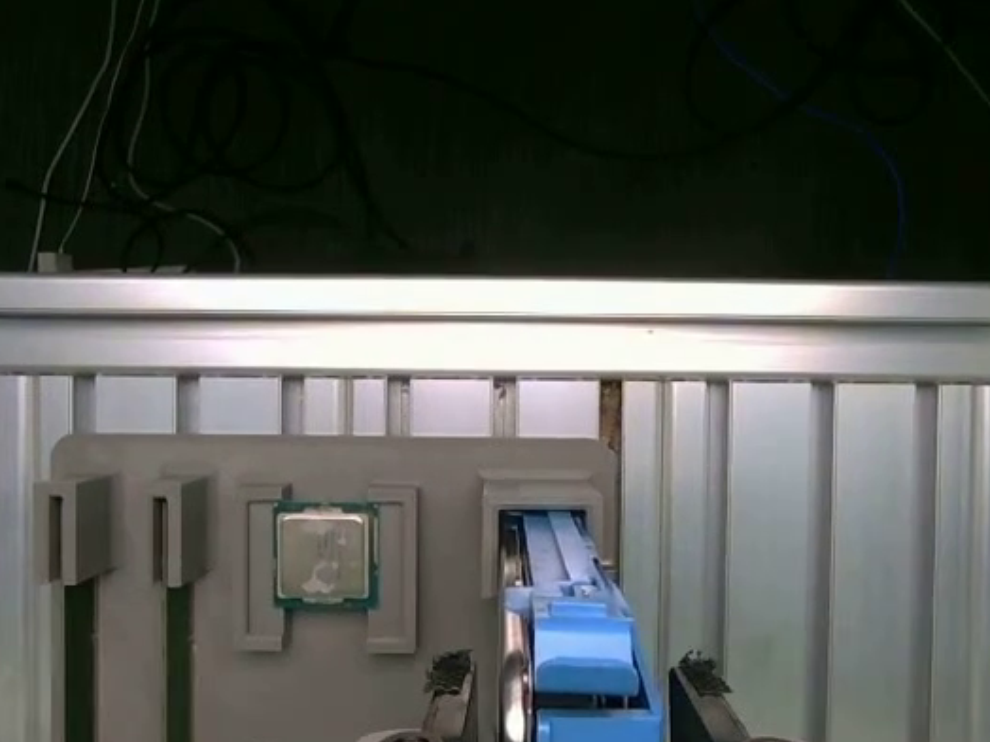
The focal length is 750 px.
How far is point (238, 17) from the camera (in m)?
1.109
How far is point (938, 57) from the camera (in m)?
1.097
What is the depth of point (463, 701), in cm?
12.6
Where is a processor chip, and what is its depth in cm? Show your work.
Pixel: (325, 563)
Edge pixels: (325, 505), (325, 607)
Size in pixels = 607 - 505 = 102 px
Actual size ~ 3.6 cm
Distance = focal length * actual size / size in pixels = 750 * 3.6 / 102 = 26.5 cm
